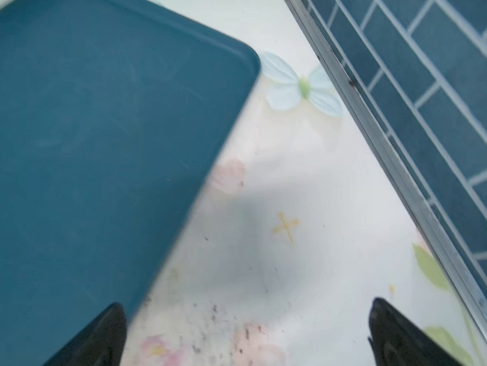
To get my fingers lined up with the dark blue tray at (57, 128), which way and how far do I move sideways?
15.7 centimeters to the left.

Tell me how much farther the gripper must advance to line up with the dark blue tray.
14.6 centimeters.

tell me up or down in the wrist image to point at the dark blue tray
Up.

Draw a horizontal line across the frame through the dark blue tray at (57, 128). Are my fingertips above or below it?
Below.

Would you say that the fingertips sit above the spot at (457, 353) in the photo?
Yes.

